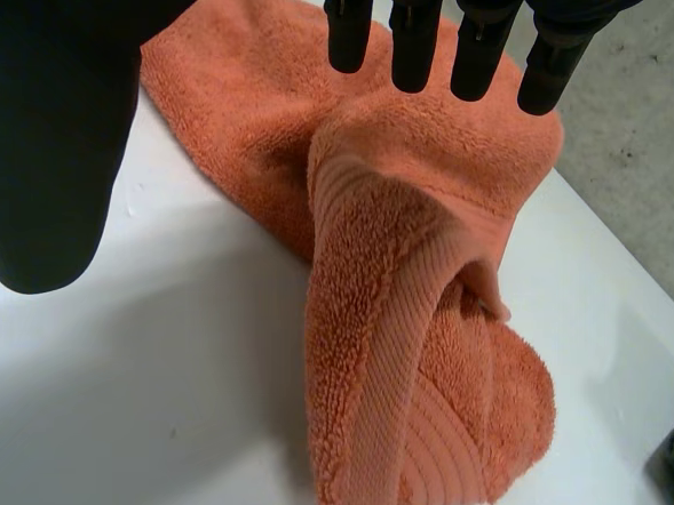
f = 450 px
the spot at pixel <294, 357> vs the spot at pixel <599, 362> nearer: the spot at pixel <294, 357>
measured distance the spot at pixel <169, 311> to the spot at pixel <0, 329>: 5.3 centimeters
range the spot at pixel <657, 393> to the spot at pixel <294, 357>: 34.3 centimeters
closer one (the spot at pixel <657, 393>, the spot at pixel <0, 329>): the spot at pixel <0, 329>
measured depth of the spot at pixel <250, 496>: 14.4 centimeters
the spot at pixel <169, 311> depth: 16.8 centimeters
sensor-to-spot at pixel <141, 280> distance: 16.9 centimeters
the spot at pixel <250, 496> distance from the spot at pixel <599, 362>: 30.3 centimeters
